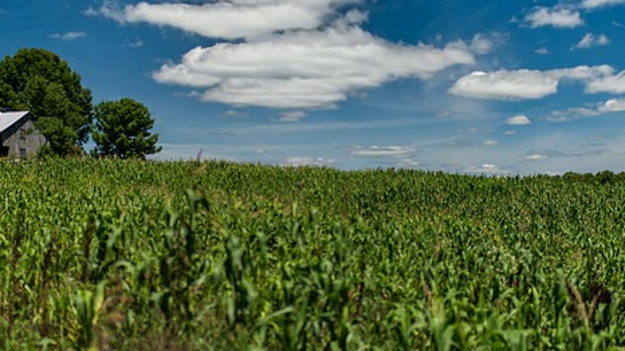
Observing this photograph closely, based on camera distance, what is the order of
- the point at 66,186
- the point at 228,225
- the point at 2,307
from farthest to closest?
1. the point at 66,186
2. the point at 228,225
3. the point at 2,307

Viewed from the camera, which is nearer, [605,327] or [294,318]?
[294,318]

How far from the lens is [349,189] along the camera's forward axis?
16863 millimetres

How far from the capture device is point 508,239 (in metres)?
10.8

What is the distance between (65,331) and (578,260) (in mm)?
7363

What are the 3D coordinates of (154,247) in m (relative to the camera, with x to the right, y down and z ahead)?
(-1.54, 0.70, 5.89)

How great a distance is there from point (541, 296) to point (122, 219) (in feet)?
14.9

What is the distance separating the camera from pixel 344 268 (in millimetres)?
5259

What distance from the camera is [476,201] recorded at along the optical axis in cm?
1737

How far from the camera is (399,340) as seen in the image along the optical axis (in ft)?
13.0

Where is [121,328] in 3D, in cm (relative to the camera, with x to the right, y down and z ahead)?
(-132, 106, 417)

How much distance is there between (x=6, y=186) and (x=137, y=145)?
163 feet

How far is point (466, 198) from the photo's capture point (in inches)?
705

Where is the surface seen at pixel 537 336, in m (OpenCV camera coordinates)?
(1.89, 1.36, 5.17)

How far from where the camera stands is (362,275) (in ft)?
17.3

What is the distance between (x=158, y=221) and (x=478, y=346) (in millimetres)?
4923

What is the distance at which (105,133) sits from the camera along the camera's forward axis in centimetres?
6083

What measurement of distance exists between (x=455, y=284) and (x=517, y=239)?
18.1 ft

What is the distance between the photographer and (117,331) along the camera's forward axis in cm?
415

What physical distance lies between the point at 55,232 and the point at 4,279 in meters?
1.82

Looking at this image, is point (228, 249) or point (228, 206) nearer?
point (228, 249)

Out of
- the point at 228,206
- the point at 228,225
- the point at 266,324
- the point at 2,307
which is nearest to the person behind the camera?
the point at 266,324

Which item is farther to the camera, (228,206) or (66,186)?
(66,186)
